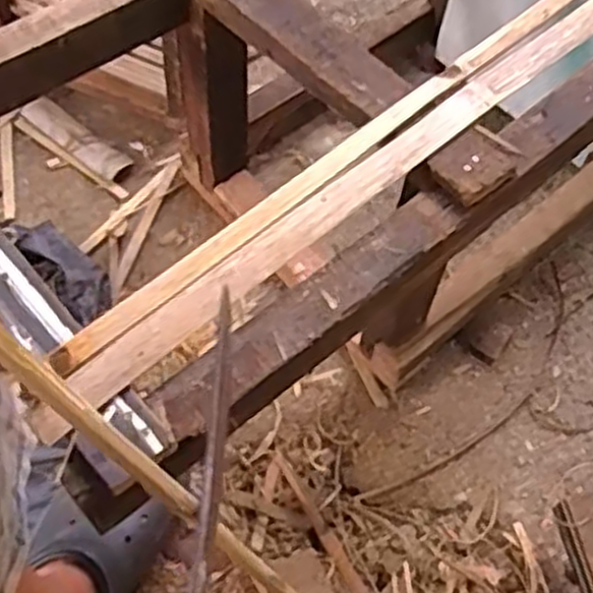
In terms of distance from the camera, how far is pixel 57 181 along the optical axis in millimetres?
1063

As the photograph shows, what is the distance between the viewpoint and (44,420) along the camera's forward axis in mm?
504

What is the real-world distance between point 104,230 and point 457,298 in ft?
1.486

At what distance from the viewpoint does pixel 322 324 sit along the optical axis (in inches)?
22.66

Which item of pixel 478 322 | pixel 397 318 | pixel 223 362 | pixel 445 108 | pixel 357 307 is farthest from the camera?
pixel 478 322

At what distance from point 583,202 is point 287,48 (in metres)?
0.457

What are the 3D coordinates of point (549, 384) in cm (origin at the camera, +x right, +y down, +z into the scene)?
(30.0, 10.4, 93.1)

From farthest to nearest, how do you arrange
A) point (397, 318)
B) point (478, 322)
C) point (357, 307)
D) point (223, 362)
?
point (478, 322)
point (397, 318)
point (357, 307)
point (223, 362)

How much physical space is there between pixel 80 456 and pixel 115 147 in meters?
0.666

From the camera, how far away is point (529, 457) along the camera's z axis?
88.8cm

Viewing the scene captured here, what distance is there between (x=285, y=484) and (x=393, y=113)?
1.440 feet

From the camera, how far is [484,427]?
904 millimetres

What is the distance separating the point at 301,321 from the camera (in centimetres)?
57.5

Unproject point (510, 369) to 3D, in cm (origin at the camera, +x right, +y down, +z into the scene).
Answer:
(25.6, 8.7, 94.1)

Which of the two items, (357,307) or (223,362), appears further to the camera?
(357,307)

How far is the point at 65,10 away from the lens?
726 millimetres

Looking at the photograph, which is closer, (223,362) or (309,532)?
(223,362)

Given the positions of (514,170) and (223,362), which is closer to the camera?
(223,362)

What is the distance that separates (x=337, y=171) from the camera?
0.618 metres

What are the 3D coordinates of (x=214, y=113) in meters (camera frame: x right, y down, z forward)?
(-0.099, -0.222, 0.953)

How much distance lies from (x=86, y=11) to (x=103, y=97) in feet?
1.286

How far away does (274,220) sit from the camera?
0.587 meters

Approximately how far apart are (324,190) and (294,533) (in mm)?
420
